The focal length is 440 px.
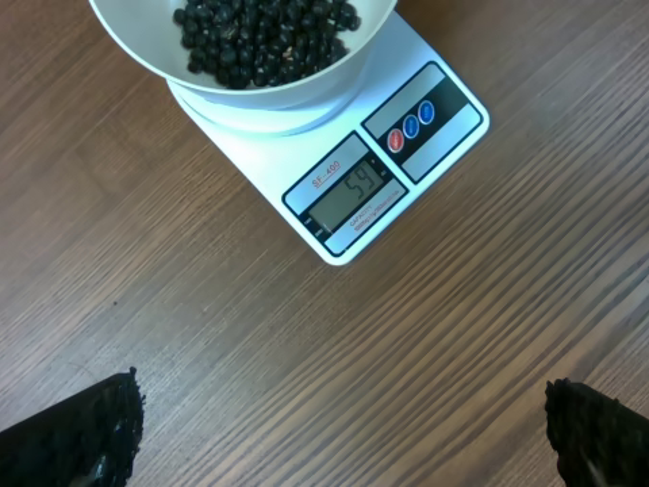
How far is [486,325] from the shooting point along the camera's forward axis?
30.0 cm

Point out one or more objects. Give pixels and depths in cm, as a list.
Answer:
- display (357, 187): 29.3 cm
- scale (449, 129): 29.3 cm

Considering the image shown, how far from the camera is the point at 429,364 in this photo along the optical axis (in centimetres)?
30.1

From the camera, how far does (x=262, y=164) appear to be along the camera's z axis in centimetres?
29.2

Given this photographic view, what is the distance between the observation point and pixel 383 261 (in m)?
0.307

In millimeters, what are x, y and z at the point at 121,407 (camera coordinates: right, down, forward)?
(-40, 33, 90)

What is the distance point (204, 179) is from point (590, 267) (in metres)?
0.282

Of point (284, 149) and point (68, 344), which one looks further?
point (68, 344)

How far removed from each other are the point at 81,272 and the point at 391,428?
0.241m

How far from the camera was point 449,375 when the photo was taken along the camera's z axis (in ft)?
0.983

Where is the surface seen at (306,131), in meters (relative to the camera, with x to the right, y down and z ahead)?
(-0.011, -0.073, 0.291)

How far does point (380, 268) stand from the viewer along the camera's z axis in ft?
1.007

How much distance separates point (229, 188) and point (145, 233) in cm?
6.6

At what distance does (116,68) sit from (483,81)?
10.49 inches

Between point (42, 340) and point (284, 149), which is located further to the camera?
point (42, 340)

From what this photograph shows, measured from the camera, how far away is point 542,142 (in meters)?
0.307

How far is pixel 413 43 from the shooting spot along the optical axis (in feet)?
0.964
